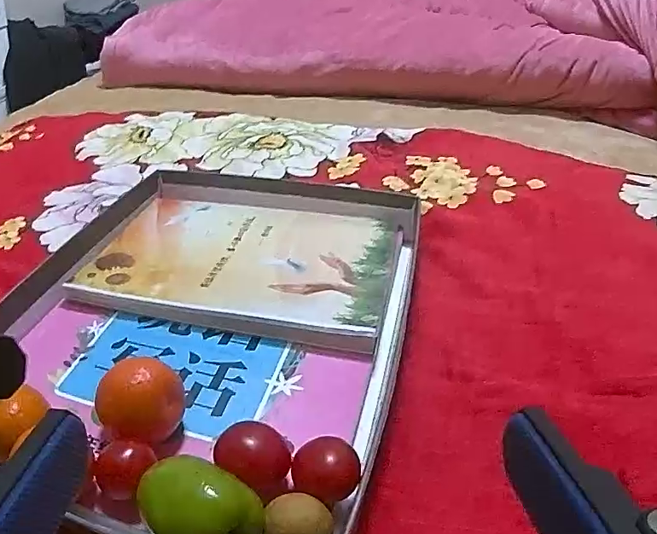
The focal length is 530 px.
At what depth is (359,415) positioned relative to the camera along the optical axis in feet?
0.825

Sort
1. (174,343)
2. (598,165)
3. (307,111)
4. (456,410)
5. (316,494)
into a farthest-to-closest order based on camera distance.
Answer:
(307,111)
(598,165)
(174,343)
(456,410)
(316,494)

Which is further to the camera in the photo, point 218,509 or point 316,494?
point 316,494

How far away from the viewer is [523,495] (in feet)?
0.327

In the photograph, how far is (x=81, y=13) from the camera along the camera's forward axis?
192.6 centimetres

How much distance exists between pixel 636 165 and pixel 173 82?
2.272 feet

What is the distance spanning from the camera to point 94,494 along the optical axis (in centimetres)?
19.9

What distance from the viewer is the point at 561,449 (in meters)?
0.091

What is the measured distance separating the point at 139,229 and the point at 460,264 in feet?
0.785

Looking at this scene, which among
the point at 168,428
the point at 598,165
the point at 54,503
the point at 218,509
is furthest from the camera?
the point at 598,165

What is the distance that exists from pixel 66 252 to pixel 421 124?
457 millimetres

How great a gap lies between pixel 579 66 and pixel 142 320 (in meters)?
0.670

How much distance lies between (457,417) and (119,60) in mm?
832

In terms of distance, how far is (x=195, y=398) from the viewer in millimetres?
256

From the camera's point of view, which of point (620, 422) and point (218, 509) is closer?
point (218, 509)

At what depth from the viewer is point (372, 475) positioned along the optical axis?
218 millimetres

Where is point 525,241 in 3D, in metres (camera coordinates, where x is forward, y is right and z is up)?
(0.366, 0.145, 0.018)

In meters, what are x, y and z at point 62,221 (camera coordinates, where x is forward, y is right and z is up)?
(0.401, -0.224, 0.039)

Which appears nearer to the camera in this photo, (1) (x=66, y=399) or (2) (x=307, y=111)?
(1) (x=66, y=399)

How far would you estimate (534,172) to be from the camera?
45.2 cm

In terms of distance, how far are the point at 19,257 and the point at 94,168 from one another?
164mm

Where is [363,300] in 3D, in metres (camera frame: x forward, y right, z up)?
(0.311, 0.021, -0.020)

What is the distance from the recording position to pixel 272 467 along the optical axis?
0.650ft
